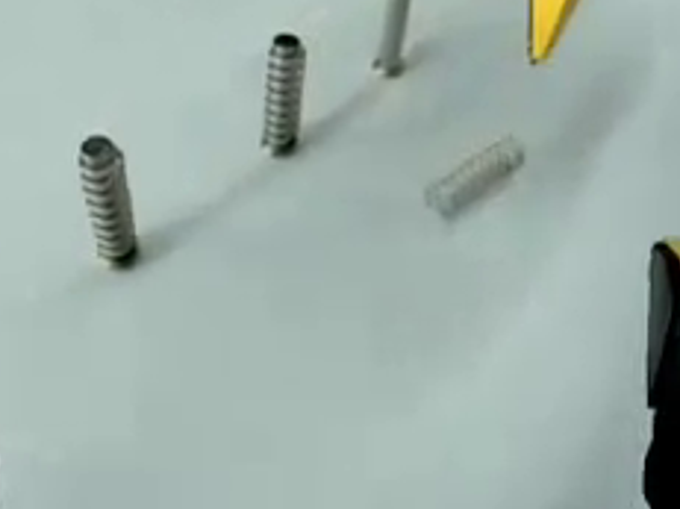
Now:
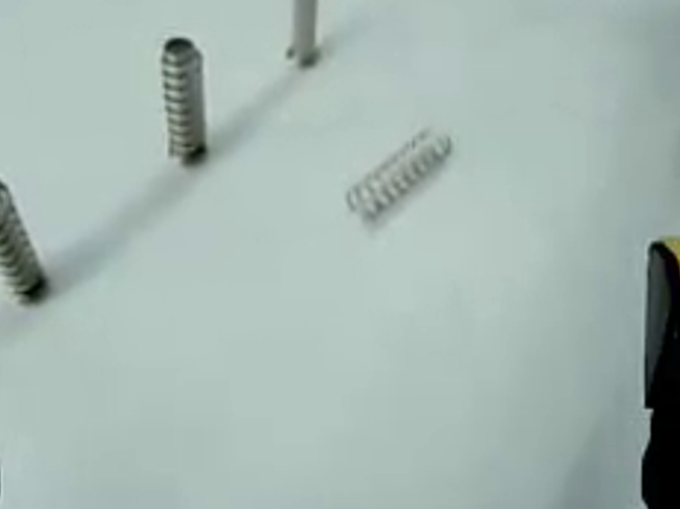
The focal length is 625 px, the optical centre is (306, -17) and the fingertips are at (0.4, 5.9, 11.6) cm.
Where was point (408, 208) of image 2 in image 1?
[481, 211]
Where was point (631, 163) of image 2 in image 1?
out of view
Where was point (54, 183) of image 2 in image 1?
[154, 160]
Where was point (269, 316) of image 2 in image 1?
[346, 297]
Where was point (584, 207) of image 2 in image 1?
[640, 220]
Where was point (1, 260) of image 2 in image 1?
[100, 225]
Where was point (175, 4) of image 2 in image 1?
[268, 10]
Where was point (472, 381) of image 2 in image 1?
[529, 370]
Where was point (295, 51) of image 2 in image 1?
[382, 62]
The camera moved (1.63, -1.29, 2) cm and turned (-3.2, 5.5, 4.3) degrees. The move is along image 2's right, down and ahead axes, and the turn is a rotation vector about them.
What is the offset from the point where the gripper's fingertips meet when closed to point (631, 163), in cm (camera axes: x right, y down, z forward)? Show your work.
Match in image 1: out of view, so can't triangulate
Depth ~ 25.6 cm
Right of the camera ~ 15.3 cm
Down from the camera ~ 8.4 cm
Offset = (right, down, depth) - fingertips = (15.3, 8.4, 25.6) - (0.4, 5.9, 11.6) = (14.9, 2.5, 14.0) cm
Would the fingertips close on that exact spot? no
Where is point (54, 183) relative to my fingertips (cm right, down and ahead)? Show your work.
Match in image 1: (154, 160)
Lens distortion: too large to triangulate
Depth ~ 23.5 cm
Right of the camera ~ -10.5 cm
Down from the camera ~ 8.3 cm
Offset = (right, down, depth) - fingertips = (-10.5, 8.3, 23.5) - (0.4, 5.9, 11.6) = (-10.9, 2.4, 11.9) cm
Would the fingertips close on that exact spot? no
